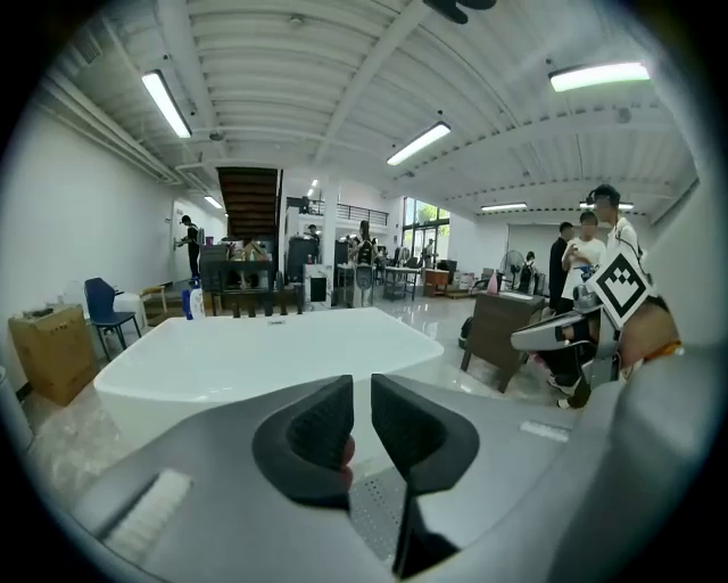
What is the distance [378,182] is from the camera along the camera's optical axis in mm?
3572

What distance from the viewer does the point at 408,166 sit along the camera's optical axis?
304.8cm

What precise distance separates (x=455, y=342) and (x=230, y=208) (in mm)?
5362

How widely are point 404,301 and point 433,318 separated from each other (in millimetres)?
1168

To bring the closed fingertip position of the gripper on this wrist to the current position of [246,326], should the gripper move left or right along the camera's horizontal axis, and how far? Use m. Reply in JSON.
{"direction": "left", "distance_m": 0.665}

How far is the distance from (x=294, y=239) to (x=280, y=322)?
2.758m

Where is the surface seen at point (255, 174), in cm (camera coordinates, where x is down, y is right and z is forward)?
(-248.4, -230.7, 288.9)

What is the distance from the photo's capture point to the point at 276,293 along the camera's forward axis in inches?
118.82

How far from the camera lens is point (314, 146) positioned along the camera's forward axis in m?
2.442

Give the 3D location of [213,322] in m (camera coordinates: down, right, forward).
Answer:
(0.187, -0.890, 0.818)

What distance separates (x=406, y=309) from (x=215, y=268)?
137.21 inches

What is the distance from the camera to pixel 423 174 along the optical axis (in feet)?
9.760

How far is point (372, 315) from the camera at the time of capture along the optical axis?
117.4cm

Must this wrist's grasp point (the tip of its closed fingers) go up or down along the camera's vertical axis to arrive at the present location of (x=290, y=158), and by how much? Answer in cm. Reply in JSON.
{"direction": "up", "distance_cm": 250.8}

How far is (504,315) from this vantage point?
1.111m

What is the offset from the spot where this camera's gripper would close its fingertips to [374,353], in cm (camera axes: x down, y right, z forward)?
(20.8, 3.8, 58.5)

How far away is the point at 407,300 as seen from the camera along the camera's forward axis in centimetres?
422.5

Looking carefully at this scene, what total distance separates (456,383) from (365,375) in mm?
1180

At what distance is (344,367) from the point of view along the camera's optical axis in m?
0.590

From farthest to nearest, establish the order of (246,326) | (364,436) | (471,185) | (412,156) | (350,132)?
(471,185) > (412,156) > (350,132) > (246,326) > (364,436)

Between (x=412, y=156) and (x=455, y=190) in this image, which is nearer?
(x=412, y=156)

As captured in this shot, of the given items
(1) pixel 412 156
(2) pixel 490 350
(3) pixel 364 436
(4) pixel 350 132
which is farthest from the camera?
(1) pixel 412 156

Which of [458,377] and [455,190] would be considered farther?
[455,190]

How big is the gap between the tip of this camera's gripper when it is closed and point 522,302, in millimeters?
1445

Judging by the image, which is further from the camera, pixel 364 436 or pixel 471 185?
pixel 471 185

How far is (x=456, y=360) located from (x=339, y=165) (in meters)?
3.923

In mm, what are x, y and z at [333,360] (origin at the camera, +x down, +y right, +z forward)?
(266, -115, 629)
